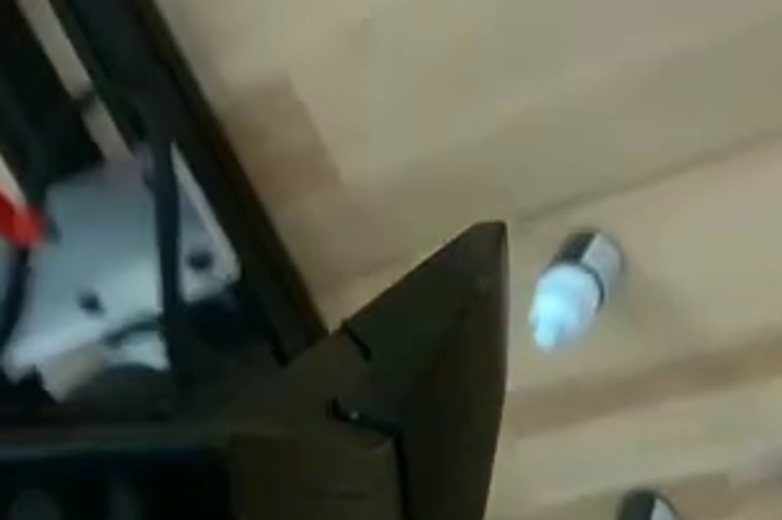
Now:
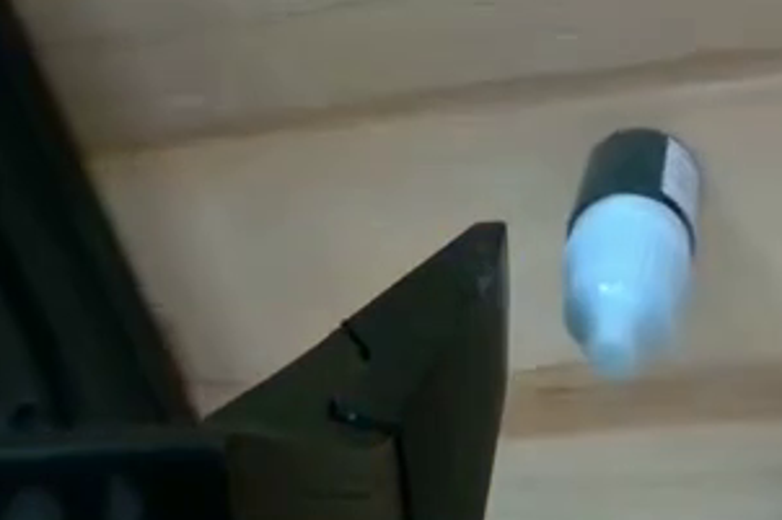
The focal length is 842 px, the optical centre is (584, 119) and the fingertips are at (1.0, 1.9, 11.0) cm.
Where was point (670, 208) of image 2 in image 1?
[590, 273]
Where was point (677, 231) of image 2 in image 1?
[594, 289]
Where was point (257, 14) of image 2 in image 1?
[386, 206]
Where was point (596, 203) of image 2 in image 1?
[548, 273]
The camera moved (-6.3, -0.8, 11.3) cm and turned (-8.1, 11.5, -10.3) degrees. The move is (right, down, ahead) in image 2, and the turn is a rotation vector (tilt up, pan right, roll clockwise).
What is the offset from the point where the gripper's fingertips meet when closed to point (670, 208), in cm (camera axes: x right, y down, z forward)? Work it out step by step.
Match in image 1: (590, 273)
Lens distortion: small
Without the rotation = (590, 273) rotated by (8.1, -11.5, 10.3) degrees = (403, 138)
Parallax in x = 403 - 670 = -267 px
Pixels from centre = 403 - 584 = -181 px
Depth = (focal length * move right - pixels from centre * move ahead) / parallax = (842 * (-6.3) - (-181) * 11.3) / (-267) = (-5304.6 - (-2045.3)) / (-267) = -3259.3 / (-267) = 12.2 cm
Right of the camera = (x - centre x) * depth / focal length = (670 - 584) * 12.2 / 842 = 1.2 cm
Down from the camera = (y - centre y) * depth / focal length = (208 - 119) * 12.2 / 842 = 1.3 cm
From the fingertips = (right, down, depth) - fingertips = (1.2, 1.3, 12.2) - (1.0, 1.9, 11.0) = (0.2, -0.6, 1.2) cm
Between the fingers? maybe
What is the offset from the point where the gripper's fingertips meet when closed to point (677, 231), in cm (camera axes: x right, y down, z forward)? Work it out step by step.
Match in image 1: (594, 289)
Lens distortion: small
Without the rotation = (594, 289) rotated by (8.1, -11.5, 10.3) degrees = (405, 154)
Parallax in x = 405 - 677 = -272 px
Pixels from centre = 405 - 584 = -179 px
Depth = (focal length * move right - pixels from centre * move ahead) / parallax = (842 * (-6.3) - (-179) * 11.3) / (-272) = (-5304.6 - (-2022.7)) / (-272) = -3281.9 / (-272) = 12.1 cm
Right of the camera = (x - centre x) * depth / focal length = (677 - 584) * 12.1 / 842 = 1.3 cm
Down from the camera = (y - centre y) * depth / focal length = (231 - 119) * 12.1 / 842 = 1.6 cm
From the fingertips = (right, down, depth) - fingertips = (1.3, 1.6, 12.1) - (1.0, 1.9, 11.0) = (0.3, -0.3, 1.1) cm
Between the fingers? maybe
